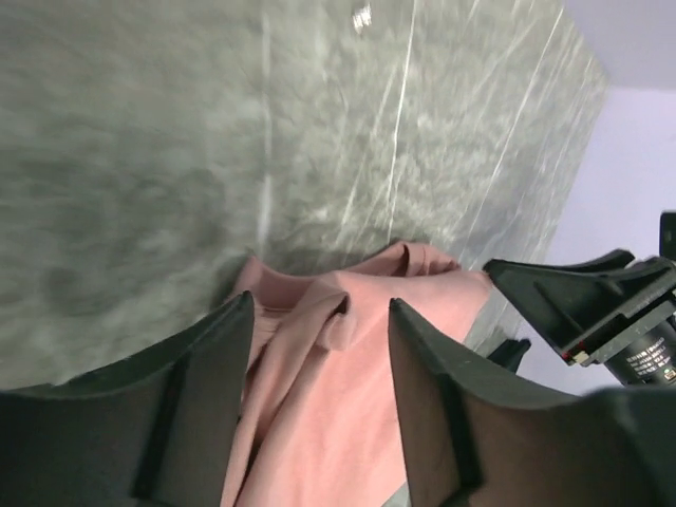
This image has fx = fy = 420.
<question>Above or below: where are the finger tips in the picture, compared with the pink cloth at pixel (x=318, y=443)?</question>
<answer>Above.</answer>
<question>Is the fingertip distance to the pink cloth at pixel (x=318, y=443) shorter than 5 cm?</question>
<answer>No.</answer>
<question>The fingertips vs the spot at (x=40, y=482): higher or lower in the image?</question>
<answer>Higher.</answer>
